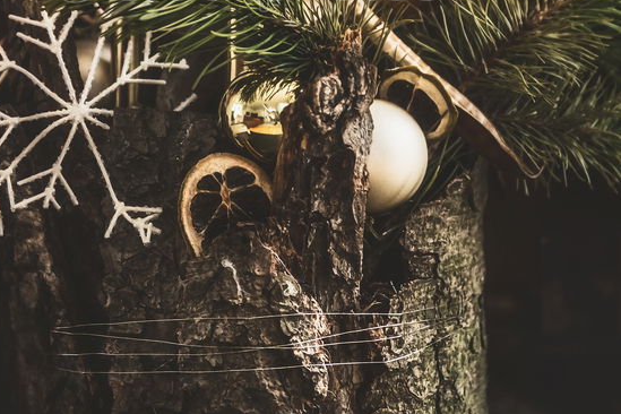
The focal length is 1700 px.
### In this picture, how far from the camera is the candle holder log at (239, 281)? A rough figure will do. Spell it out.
sixty-nine centimetres

